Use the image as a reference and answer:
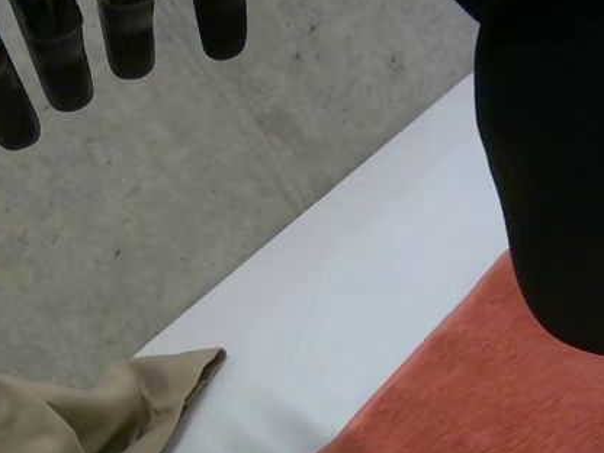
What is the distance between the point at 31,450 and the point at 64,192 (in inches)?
13.91

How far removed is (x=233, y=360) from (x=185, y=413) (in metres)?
0.057

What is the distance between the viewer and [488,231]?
38.9 centimetres

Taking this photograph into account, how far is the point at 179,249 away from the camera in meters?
0.632

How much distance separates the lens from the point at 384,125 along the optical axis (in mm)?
751

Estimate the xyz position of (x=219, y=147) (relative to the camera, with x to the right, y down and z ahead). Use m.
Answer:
(-0.094, -0.089, 0.652)

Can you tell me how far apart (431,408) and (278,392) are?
0.119m

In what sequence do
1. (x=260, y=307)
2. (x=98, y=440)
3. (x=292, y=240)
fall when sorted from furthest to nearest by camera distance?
(x=292, y=240), (x=260, y=307), (x=98, y=440)

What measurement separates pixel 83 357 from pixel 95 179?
0.192 m

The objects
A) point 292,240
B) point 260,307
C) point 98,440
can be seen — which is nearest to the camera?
point 98,440

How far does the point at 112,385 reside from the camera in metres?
0.382

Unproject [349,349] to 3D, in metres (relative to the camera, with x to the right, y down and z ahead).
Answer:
(0.029, 0.077, 0.355)

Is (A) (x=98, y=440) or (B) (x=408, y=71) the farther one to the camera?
(B) (x=408, y=71)

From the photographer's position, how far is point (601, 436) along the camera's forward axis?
21.7 cm

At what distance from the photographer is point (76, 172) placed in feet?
1.901

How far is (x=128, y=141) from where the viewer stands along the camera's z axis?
0.604 meters

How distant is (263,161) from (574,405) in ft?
1.614

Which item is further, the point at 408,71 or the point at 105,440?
the point at 408,71

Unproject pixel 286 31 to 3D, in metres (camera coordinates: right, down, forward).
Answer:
(-0.020, -0.227, 0.687)

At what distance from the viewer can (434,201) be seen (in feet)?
1.602

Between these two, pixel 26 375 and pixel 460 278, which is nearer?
pixel 460 278

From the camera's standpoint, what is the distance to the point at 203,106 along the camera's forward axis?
25.28 inches

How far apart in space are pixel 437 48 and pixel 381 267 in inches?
17.82
